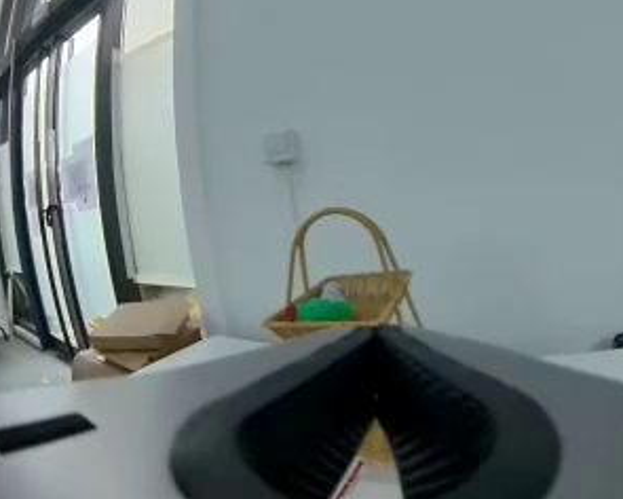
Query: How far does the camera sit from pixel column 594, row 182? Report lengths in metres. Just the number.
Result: 0.499
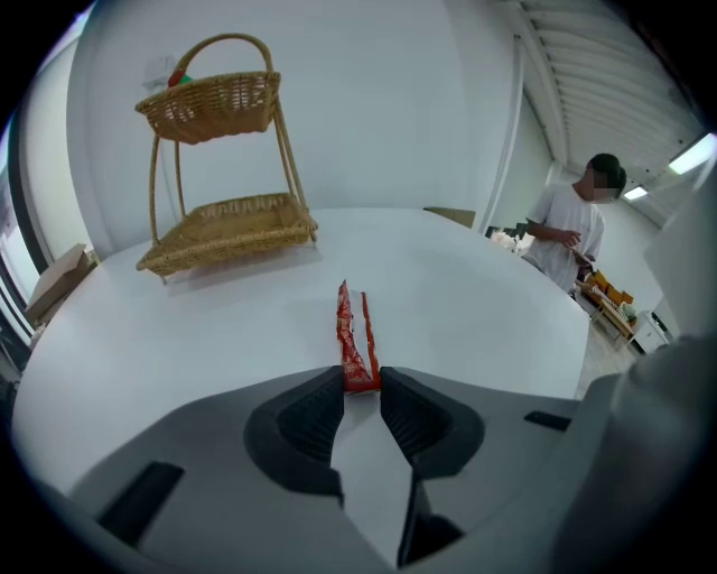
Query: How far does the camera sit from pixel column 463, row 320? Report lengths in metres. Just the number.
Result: 0.166
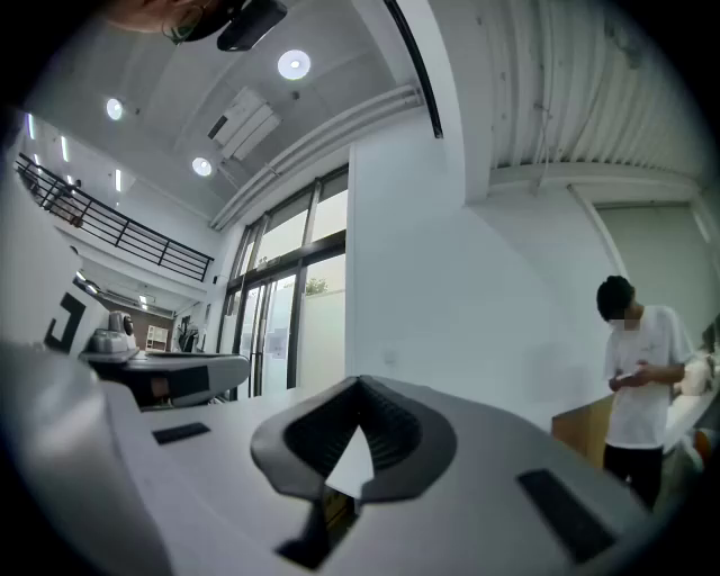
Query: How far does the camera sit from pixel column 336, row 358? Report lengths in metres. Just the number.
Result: 1.695
